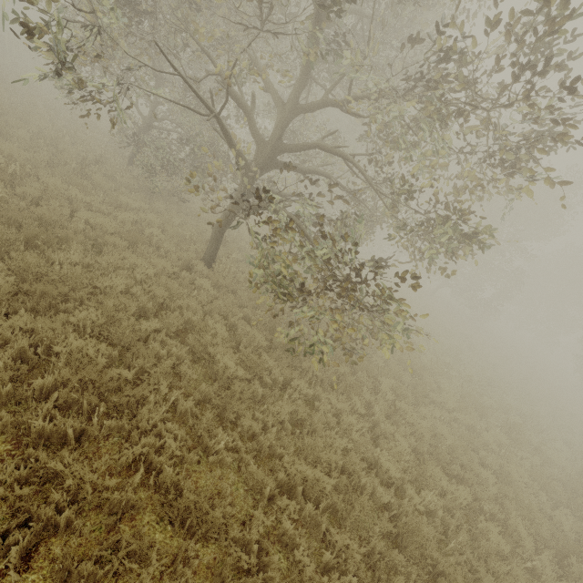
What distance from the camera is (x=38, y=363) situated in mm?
4395

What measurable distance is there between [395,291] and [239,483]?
13.4 ft

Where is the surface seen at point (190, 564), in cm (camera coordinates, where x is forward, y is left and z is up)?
(320, 111, -300)

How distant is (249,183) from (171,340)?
5.05 m

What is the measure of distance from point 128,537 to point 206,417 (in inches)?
66.5

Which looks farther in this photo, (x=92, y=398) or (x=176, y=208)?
(x=176, y=208)

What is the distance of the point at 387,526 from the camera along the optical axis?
4637 millimetres

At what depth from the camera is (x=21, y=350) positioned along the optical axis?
4219 millimetres

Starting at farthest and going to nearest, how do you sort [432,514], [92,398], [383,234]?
[383,234] → [432,514] → [92,398]

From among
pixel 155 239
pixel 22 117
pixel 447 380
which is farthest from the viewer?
pixel 22 117

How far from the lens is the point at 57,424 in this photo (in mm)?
3564

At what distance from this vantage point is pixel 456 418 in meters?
9.39

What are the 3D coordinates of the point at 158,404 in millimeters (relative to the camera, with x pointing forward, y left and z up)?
(4645, 2112, -1792)

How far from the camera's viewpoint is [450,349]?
15266 millimetres

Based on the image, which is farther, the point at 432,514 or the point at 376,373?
the point at 376,373

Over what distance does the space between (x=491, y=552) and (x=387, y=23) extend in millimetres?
12114

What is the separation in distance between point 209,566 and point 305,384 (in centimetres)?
360

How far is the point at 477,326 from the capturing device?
26.3 m

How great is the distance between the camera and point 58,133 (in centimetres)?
1288

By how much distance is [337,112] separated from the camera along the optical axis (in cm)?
2027

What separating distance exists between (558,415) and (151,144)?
2322 cm

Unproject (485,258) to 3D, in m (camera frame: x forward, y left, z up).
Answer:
(22.91, -15.21, 2.61)

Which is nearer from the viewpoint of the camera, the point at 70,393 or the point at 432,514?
the point at 70,393
